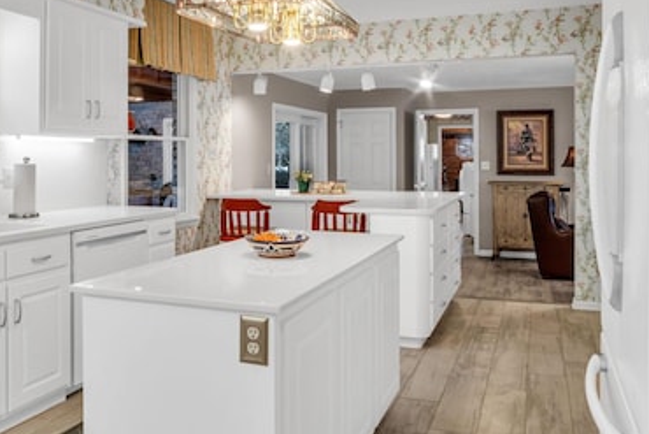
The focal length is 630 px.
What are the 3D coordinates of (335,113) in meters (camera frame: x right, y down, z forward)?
(0.16, -1.53, 9.16)

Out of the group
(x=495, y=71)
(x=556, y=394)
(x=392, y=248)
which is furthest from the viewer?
(x=495, y=71)

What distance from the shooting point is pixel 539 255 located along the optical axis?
6.79 metres

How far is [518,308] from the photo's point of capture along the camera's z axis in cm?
548

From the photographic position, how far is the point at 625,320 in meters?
1.23

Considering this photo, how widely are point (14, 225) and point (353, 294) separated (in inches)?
76.3

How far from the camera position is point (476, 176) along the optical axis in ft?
28.4

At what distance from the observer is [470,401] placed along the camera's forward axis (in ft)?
11.1

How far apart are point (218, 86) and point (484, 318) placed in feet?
10.2

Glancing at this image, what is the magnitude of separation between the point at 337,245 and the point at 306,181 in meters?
2.97

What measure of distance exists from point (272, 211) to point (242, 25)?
278cm

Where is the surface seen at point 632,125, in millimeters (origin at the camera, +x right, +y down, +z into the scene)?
(536, -161, 1103)

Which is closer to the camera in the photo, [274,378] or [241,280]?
[274,378]

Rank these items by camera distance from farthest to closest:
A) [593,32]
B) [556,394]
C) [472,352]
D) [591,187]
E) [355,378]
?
[593,32] → [472,352] → [556,394] → [355,378] → [591,187]

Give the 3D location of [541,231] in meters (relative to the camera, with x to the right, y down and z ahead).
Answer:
(2.26, 0.13, 6.68)

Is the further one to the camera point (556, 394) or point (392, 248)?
point (556, 394)

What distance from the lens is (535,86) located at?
8.38m

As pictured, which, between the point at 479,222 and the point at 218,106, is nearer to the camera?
the point at 218,106

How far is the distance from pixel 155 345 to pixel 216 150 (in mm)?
4073

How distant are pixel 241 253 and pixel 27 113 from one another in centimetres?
171

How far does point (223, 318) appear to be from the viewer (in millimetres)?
1738

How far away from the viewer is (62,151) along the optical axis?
3.91 metres

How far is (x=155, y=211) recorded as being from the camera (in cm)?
385
